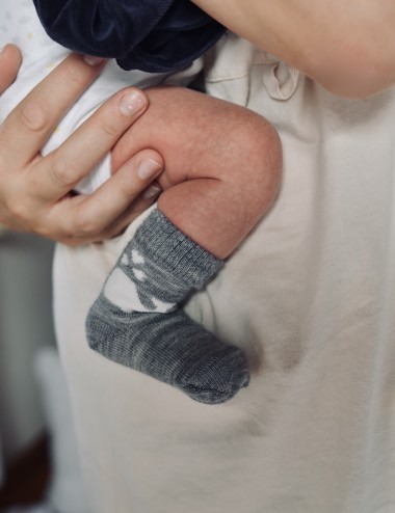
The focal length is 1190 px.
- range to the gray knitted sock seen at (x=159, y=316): 61 cm
